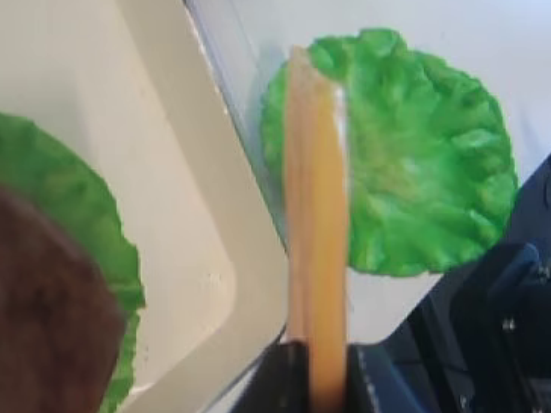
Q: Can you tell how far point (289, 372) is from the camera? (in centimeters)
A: about 10.4cm
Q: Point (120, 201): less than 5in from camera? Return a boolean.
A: false
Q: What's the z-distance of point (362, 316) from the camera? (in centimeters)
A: about 37.4cm
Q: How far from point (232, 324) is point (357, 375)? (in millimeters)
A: about 202mm
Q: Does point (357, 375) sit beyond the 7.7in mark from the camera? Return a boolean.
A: false
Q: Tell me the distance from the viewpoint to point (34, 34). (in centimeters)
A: about 25.4cm
